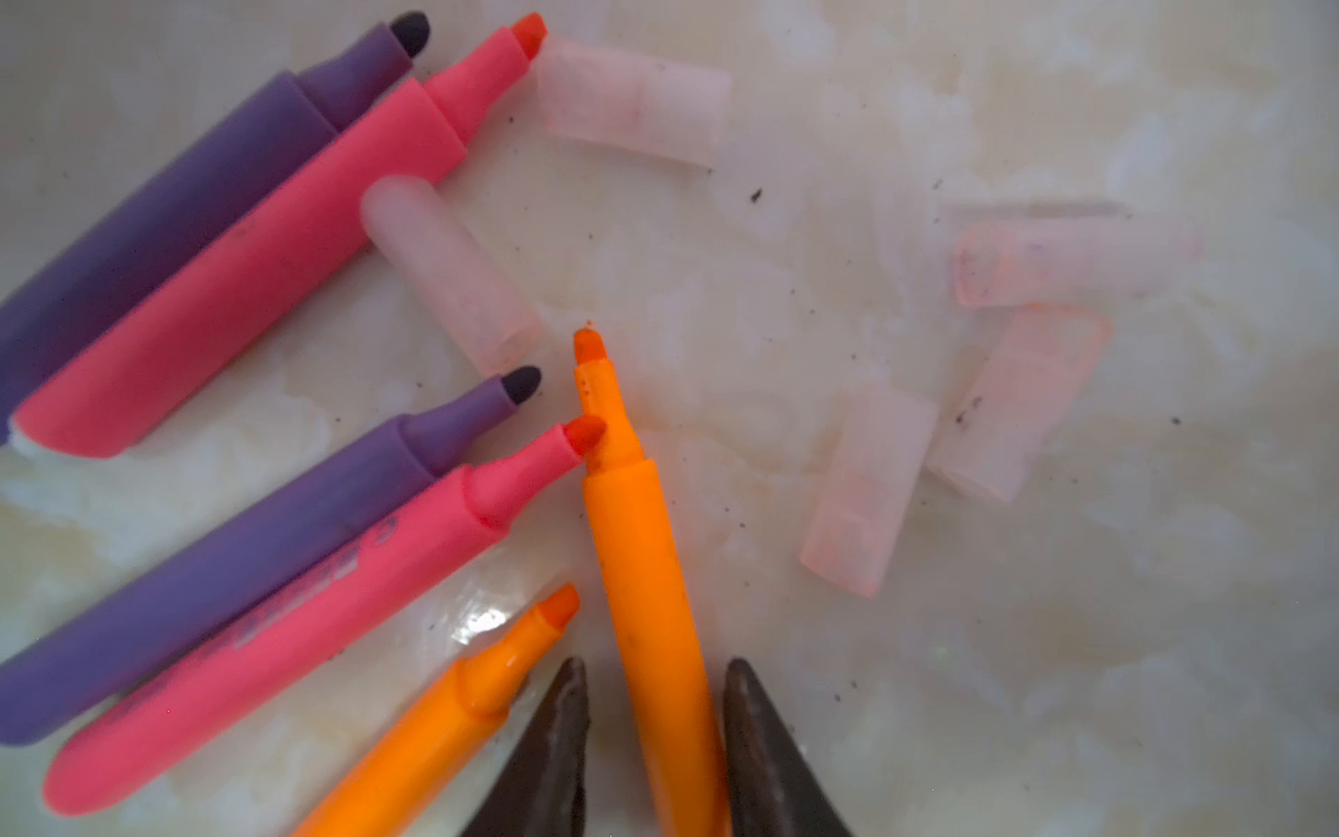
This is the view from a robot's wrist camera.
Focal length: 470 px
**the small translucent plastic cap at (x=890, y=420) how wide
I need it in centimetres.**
Just about 1.8 centimetres.

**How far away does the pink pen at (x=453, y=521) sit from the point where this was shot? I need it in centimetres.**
Looks like 8.5 centimetres.

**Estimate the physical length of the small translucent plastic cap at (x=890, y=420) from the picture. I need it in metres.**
0.039 metres or so.

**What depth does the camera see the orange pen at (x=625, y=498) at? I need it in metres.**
It's about 0.087 metres away.

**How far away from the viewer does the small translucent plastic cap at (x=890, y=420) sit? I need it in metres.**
It's roughly 0.097 metres from the lens.

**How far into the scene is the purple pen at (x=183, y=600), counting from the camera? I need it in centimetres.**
The camera is 8.7 centimetres from the purple pen at (x=183, y=600).

